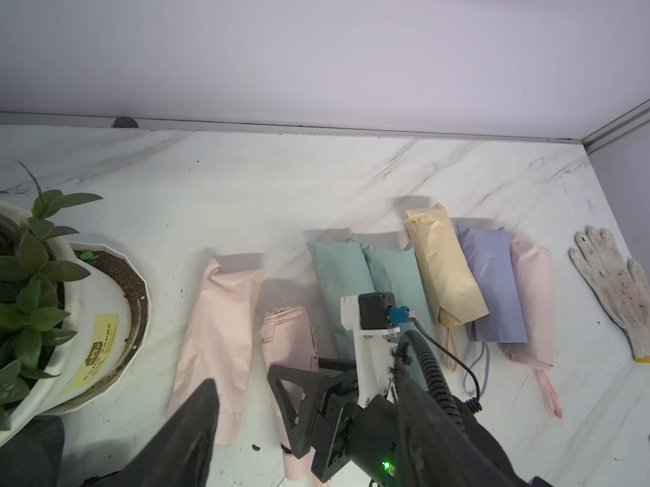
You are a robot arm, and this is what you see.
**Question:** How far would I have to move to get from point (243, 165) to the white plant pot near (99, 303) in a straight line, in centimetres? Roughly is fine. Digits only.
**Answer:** 24

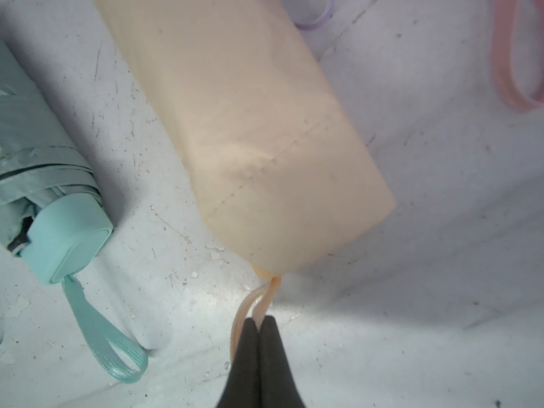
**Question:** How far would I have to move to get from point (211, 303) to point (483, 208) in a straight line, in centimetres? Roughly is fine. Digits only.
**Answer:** 14

